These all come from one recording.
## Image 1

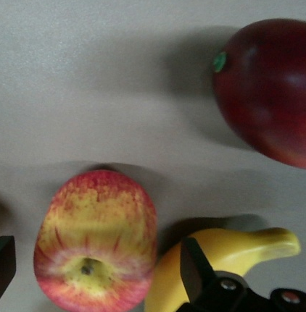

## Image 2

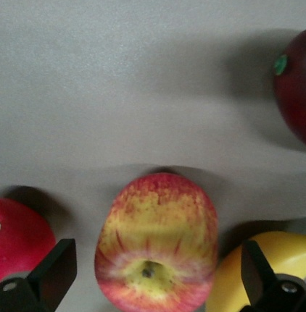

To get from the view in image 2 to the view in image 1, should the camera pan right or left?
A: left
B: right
B

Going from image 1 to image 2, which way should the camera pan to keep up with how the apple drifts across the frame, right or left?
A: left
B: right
B

